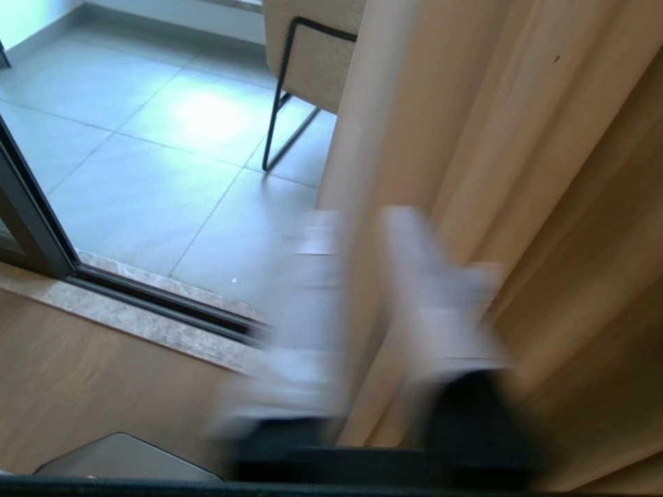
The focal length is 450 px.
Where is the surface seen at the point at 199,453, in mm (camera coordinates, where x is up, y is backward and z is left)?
(-510, -1094, 327)

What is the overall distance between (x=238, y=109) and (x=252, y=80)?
0.804ft

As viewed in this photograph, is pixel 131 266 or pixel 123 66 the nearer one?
pixel 131 266

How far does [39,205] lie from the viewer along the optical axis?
1185mm

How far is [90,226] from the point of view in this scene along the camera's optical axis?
1.532 m

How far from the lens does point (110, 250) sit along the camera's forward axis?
4.840 feet

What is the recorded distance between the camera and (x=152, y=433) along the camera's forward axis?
1113 millimetres

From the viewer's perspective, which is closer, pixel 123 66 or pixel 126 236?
pixel 126 236

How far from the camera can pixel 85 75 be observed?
2.074m

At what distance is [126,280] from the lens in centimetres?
136.8

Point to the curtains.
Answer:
(365, 124)

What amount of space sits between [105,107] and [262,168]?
0.799 meters

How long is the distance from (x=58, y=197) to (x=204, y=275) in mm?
654

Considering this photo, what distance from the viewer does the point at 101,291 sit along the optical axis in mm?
1328

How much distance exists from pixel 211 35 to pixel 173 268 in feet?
4.865

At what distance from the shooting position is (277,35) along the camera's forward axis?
4.453 feet

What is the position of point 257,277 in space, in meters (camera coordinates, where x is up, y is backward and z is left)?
(-0.097, -1.463, 0.242)
